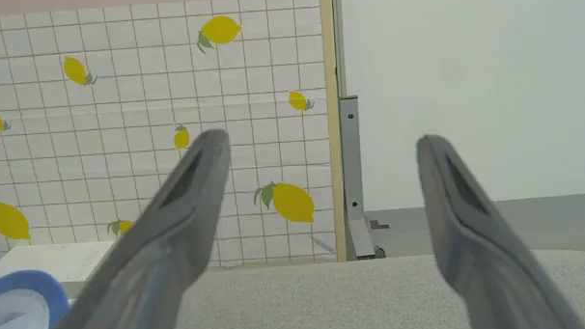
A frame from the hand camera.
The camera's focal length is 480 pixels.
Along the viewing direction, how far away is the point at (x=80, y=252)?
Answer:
977 mm
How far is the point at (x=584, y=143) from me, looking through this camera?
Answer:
1082 mm
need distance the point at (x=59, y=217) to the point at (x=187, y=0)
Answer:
518 mm
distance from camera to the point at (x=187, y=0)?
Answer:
822 mm
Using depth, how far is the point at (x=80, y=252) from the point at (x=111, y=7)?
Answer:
487 mm
